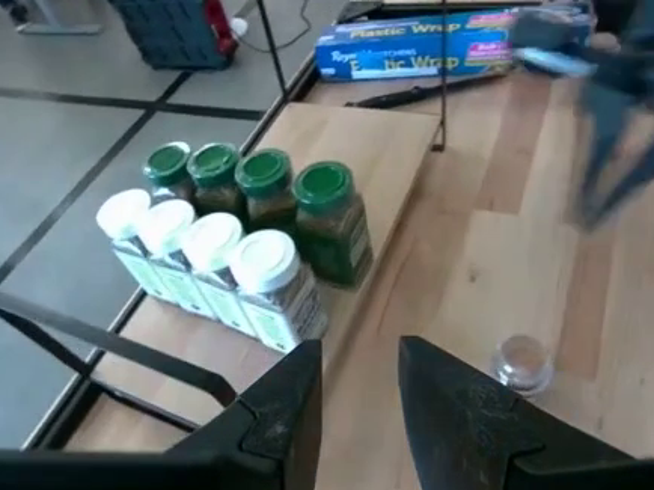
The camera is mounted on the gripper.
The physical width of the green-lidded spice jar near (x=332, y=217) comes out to 5.6 cm.
